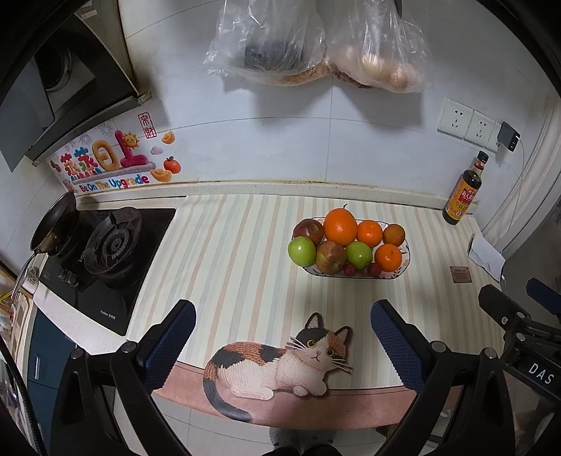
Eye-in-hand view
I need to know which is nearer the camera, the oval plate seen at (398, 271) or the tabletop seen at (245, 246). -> oval plate
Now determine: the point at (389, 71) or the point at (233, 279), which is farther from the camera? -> point at (233, 279)
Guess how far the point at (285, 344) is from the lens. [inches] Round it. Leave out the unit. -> 15
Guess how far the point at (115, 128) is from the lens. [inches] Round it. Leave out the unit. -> 17
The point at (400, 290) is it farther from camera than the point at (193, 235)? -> no
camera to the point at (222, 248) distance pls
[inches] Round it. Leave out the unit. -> 20
